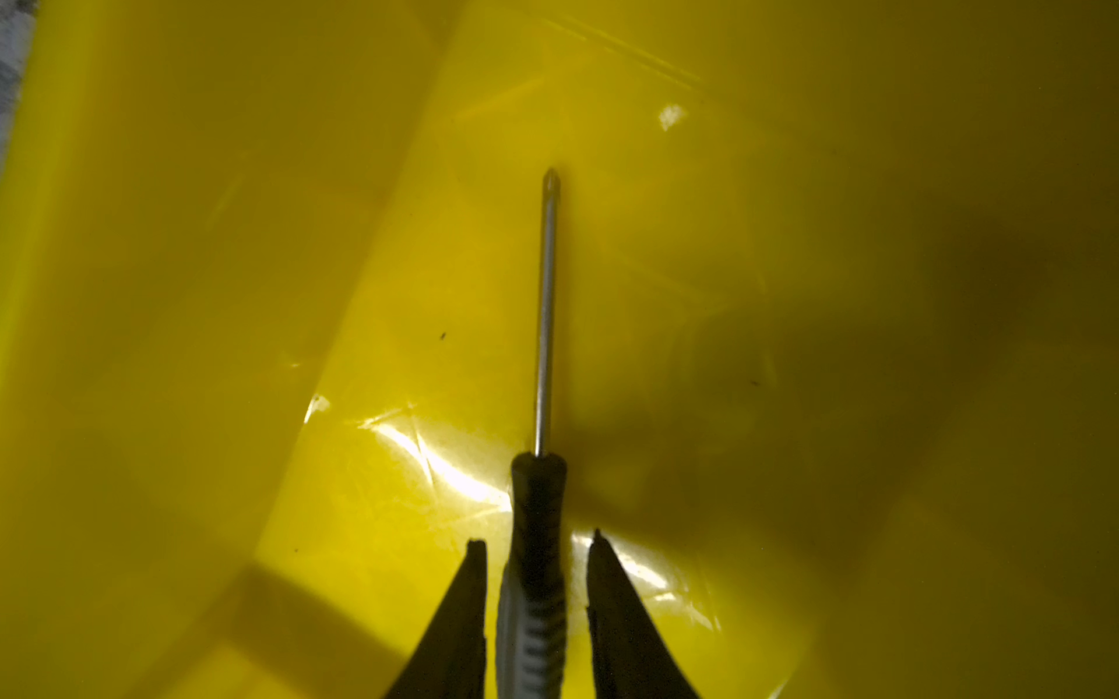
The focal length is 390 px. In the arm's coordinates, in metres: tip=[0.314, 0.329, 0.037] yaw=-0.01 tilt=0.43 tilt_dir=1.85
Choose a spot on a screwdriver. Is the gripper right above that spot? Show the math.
Screwdriver: pixel (535, 515)
Spot straight below the gripper: (552, 549)
Gap right in the picture ≈ -0.005 m
Gap up in the picture ≈ 0.009 m
Picture right, in the arm's axes = (cos(yaw), sin(yaw)) = (cos(-0.01), sin(-0.01)) = (1.000, -0.010)
Picture up, in the arm's axes = (-sin(yaw), cos(yaw)) = (0.010, 1.000)
Move = gap right × picture right + gap up × picture up = -0.005 × (1.000, -0.010) + 0.009 × (0.010, 1.000) = (-0.005, 0.009) m
Target = tip + move = (0.314, 0.329) + (-0.005, 0.009) = (0.309, 0.338) m
Distance to move = √((-0.005)² + 0.009²) = 0.010 m
Lined up (within 0.02 m)? 0.010 < 0.02, so yes
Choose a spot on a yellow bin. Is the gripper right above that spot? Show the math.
Yellow bin: pixel (182, 242)
Spot straight below the gripper: (552, 549)
Gap right in the picture ≈ -0.064 m
Gap up in the picture ≈ 0.068 m
Picture right, in the arm's axes = (cos(yaw), sin(yaw)) = (cos(-0.01), sin(-0.01)) = (1.000, -0.010)
Picture up, in the arm's axes = (-sin(yaw), cos(yaw)) = (0.010, 1.000)
Move = gap right × picture right + gap up × picture up = -0.064 × (1.000, -0.010) + 0.068 × (0.010, 1.000) = (-0.063, 0.069) m
Target = tip + move = (0.314, 0.329) + (-0.063, 0.069) = (0.251, 0.398) m
Distance to move = √((-0.063)² + 0.069²) = 0.093 m
Lined up (within 0.02 m)? 0.093 ≥ 0.02, so no
